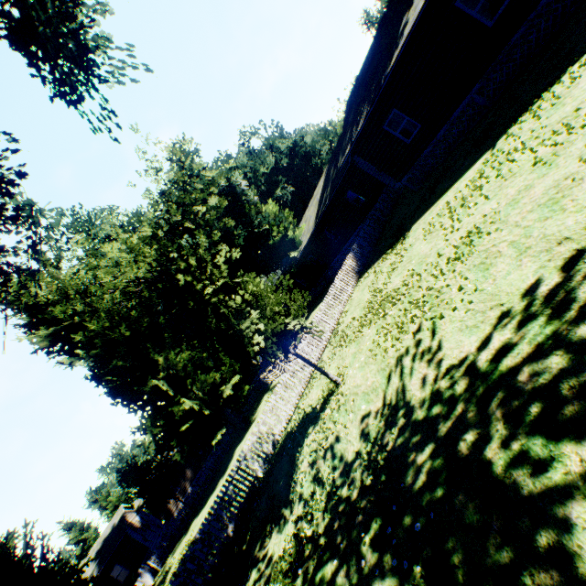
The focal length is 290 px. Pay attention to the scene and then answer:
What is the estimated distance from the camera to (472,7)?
17422 mm

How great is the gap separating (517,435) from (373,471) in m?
3.12

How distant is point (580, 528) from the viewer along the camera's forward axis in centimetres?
240

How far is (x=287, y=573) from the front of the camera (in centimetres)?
659

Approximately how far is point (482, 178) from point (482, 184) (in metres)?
0.45

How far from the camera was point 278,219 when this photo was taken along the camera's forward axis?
32.2 metres

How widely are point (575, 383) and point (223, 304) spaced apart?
7.64 meters

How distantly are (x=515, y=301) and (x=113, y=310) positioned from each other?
25.2 meters

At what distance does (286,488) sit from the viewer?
362 inches

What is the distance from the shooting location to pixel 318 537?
247 inches

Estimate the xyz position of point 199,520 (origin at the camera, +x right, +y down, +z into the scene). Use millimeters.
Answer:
(-6732, 16320, 21016)

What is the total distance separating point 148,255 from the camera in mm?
30781

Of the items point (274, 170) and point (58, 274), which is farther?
point (274, 170)

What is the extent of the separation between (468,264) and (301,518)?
7473mm

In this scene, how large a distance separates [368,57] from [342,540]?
2160cm

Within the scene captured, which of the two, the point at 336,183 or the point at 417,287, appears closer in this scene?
the point at 417,287

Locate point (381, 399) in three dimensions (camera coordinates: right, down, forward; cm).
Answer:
(219, 265, 727)

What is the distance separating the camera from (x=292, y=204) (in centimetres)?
4375

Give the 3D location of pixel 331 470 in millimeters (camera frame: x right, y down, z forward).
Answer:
(986, 4488, 7422)

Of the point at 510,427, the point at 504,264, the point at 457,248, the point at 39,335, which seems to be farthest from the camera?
the point at 39,335

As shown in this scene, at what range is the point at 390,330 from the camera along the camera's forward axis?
834cm

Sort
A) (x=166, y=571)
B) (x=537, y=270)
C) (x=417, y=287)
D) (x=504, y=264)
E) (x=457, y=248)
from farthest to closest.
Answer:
(x=166, y=571) → (x=417, y=287) → (x=457, y=248) → (x=504, y=264) → (x=537, y=270)

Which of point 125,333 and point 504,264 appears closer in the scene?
point 504,264
